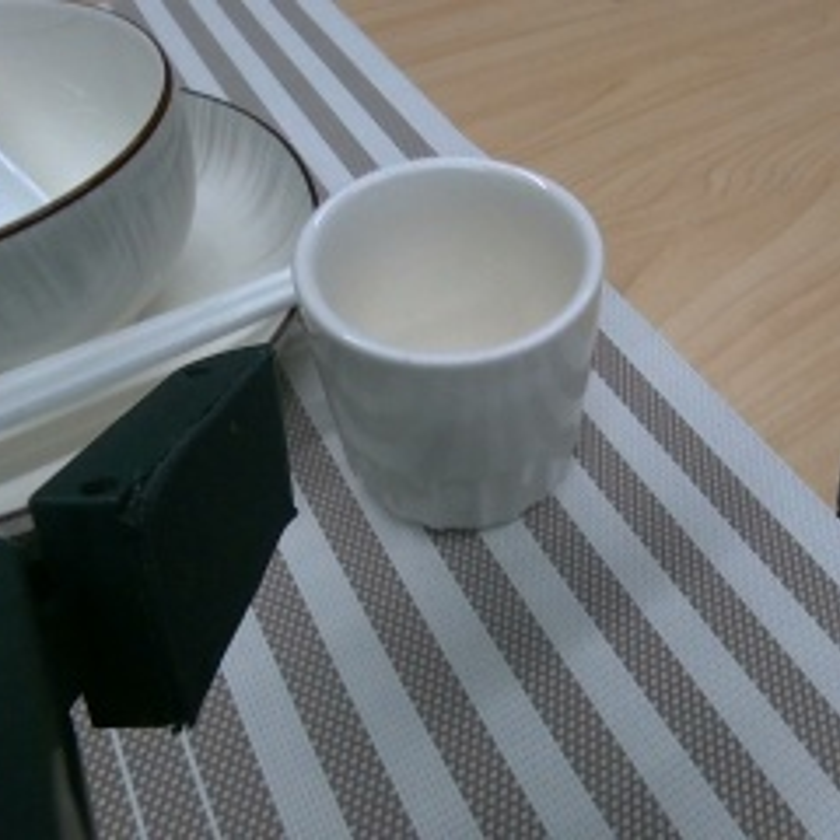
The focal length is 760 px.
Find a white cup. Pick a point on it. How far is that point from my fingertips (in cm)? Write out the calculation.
Where the fingertips would meet: at (555, 387), depth ≈ 10.8 cm
White cup: at (453, 250), depth ≈ 18.7 cm
Forward = object depth - fingertip depth = 18.7 - 10.8 = 7.9 cm
Right of the fingertips ≈ -2.2 cm
Down from the fingertips ≈ -3.7 cm
Distance = √(forward² + right² + down²) = √(7.9² + (-2.2)² + (-3.7)²) = 9.0 cm
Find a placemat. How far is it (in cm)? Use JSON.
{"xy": [638, 666], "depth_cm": 17.4}
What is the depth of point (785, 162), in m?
0.293
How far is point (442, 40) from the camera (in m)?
0.346
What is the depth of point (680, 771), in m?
0.160
